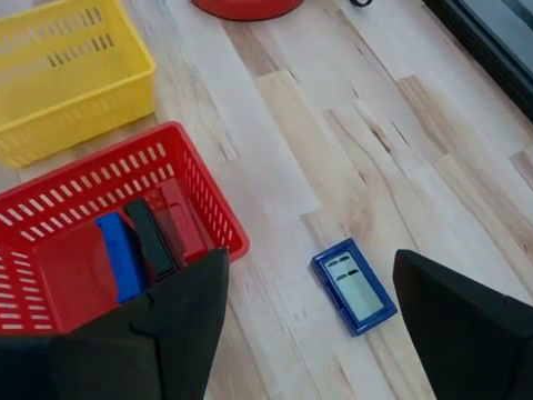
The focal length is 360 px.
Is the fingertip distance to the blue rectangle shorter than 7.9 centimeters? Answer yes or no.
No
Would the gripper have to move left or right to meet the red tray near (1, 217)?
I'd say left.
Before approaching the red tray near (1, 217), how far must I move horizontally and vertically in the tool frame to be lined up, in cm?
Move the gripper 19.4 centimeters left and 3.6 centimeters down.
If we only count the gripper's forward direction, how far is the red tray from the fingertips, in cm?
12.2 centimeters in the pointing direction.
